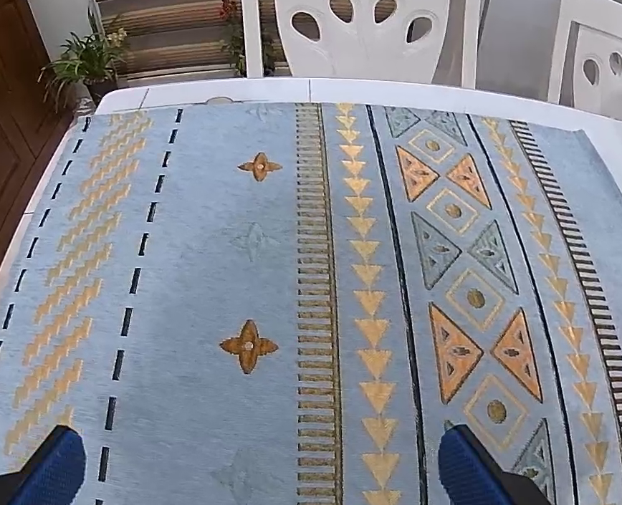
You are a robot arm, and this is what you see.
From the viewpoint of this photo, the point at (364, 254) is thirty-nine centimetres away.
The estimated depth of the point at (408, 91) from the camera is fifty-five centimetres.
In camera coordinates, the point at (240, 29) has a depth of one hundred sixty-one centimetres.
With the point at (284, 478) set to zero depth, the point at (224, 52) sits at one hundred forty-five centimetres.
From where the picture was taken, the point at (140, 39) is about one hundred sixty-five centimetres away.
The distance of the point at (284, 478) from the point at (408, 91) is about forty-eight centimetres.
As the crow flies, the point at (224, 52) to the point at (140, 39) is thirty-seven centimetres.
